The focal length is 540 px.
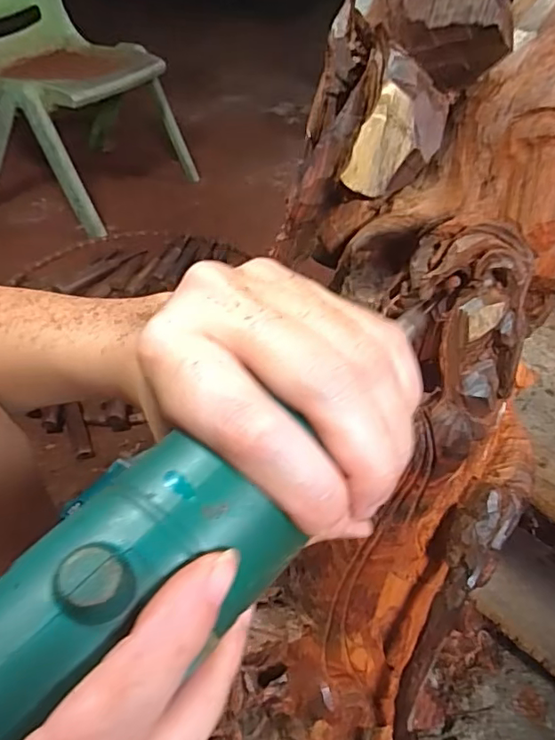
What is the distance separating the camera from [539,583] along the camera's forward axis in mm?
523

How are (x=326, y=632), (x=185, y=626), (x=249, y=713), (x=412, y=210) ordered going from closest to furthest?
(x=185, y=626), (x=412, y=210), (x=326, y=632), (x=249, y=713)

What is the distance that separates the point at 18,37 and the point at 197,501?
4.630 feet

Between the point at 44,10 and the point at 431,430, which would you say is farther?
the point at 44,10

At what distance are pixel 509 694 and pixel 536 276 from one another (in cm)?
47.5

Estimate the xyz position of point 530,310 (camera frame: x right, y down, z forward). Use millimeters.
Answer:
(156, -35, 322)

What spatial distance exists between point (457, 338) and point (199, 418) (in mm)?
106

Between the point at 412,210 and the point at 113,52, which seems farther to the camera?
the point at 113,52

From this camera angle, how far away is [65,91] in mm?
1108

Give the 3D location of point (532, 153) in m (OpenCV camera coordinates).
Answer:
(0.103, -0.086, 0.217)

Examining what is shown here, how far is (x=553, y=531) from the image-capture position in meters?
0.669

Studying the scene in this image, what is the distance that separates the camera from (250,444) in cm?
13.2

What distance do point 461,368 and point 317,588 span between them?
14.0 centimetres

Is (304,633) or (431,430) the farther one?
(304,633)

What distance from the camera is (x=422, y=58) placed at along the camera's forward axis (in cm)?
18.0

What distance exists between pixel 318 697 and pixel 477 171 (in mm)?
283

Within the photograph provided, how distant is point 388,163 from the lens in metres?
0.189

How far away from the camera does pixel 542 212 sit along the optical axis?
0.729ft

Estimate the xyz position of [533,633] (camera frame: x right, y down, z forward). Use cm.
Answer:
(25.5, 26.4, 48.8)

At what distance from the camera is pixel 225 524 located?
0.444ft

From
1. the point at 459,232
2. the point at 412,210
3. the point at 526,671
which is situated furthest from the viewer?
the point at 526,671

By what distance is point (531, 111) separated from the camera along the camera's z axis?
0.694ft

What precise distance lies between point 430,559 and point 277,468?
175 millimetres
